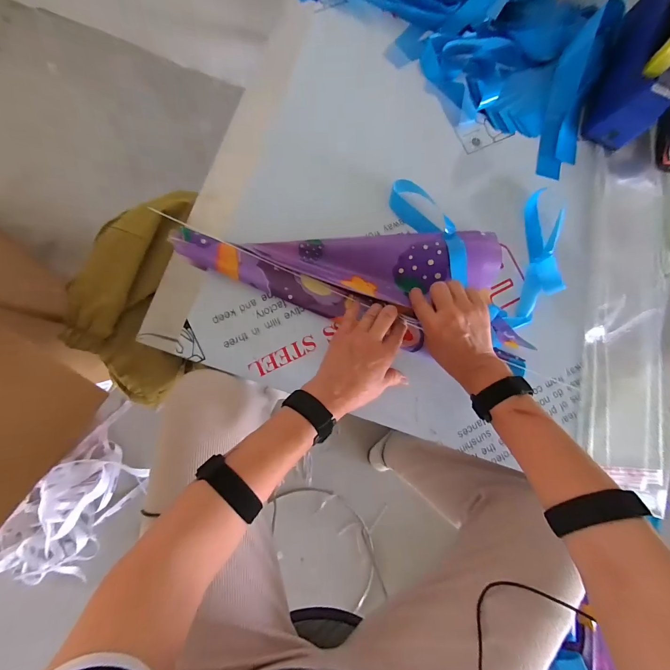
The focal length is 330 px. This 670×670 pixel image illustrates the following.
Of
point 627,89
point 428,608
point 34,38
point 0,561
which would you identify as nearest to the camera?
point 428,608

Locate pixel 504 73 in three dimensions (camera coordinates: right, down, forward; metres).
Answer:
(0.273, -0.420, 0.525)

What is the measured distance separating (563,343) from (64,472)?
1054mm

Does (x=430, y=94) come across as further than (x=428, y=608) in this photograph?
Yes

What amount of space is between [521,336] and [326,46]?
0.543 m

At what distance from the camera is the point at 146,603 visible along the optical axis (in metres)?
0.227

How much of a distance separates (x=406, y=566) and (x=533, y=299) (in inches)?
28.22

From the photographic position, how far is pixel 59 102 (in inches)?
40.89

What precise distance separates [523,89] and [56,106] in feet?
4.361

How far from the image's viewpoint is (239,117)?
18.96 inches

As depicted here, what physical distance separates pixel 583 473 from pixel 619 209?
0.450m

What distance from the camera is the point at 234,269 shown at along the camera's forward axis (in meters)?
0.444

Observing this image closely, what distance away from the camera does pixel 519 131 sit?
529mm

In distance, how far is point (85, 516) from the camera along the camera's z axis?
2.509 ft

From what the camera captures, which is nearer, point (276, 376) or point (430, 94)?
point (276, 376)

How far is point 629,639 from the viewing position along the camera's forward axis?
0.218 meters

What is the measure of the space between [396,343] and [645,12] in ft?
2.022

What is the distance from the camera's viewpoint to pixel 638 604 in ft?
0.730

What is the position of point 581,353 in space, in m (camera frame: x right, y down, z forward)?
(0.369, 0.027, 0.489)

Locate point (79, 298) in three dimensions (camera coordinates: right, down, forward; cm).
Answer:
(-38.2, -5.5, 48.8)

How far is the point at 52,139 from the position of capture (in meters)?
1.038

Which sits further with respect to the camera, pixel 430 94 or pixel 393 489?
pixel 393 489

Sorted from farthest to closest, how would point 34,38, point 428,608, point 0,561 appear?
point 34,38 > point 0,561 > point 428,608
